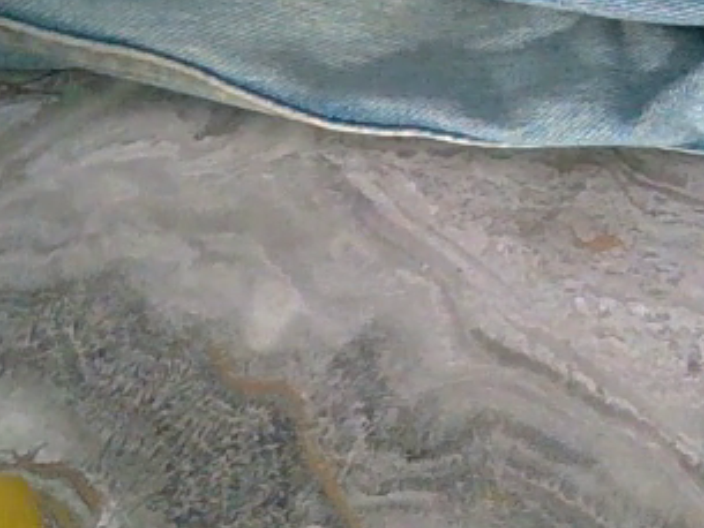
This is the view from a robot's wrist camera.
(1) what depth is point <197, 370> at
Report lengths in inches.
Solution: 7.0 inches
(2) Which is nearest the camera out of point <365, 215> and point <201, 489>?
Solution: Point <201, 489>
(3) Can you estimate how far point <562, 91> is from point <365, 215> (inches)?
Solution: 1.9 inches
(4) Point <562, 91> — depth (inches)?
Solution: 7.1 inches
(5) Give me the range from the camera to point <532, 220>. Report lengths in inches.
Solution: 7.2 inches
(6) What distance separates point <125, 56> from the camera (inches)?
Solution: 7.8 inches
